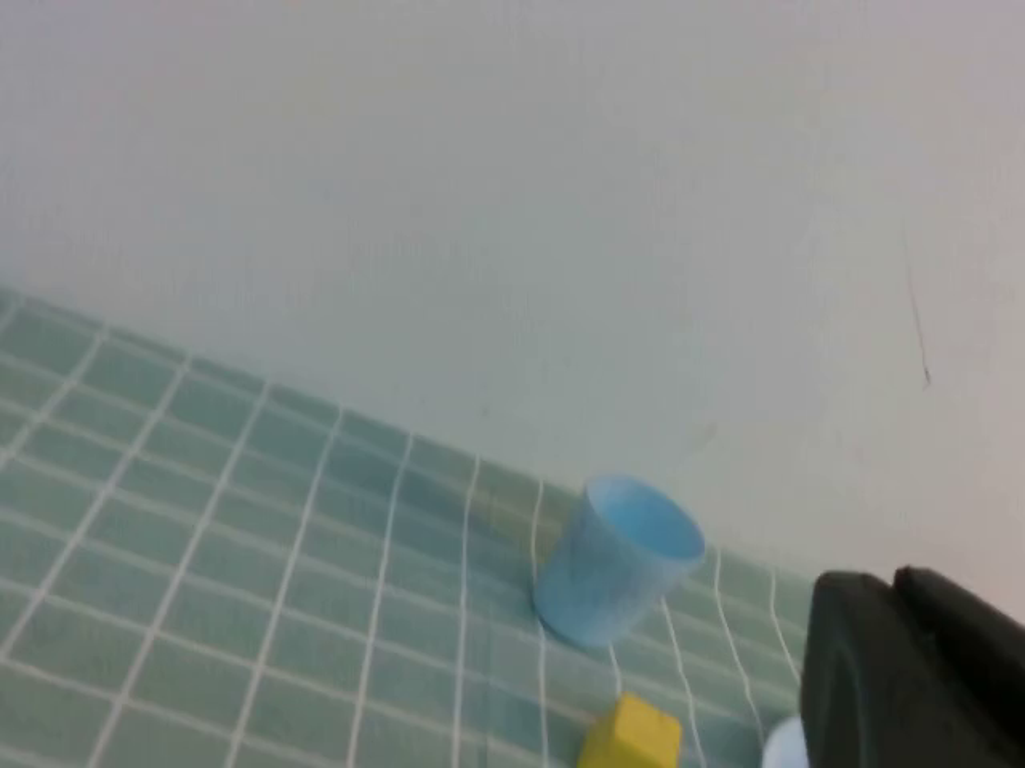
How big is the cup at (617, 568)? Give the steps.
True span ~ 10.1 cm
Endpoints: (574, 644), (661, 493)
Span in pixels = sqrt((661 - 574)**2 + (644 - 493)**2) = 174 px
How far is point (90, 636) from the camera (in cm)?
37.7
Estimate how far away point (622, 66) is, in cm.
49.9
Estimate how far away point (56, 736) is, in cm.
33.8
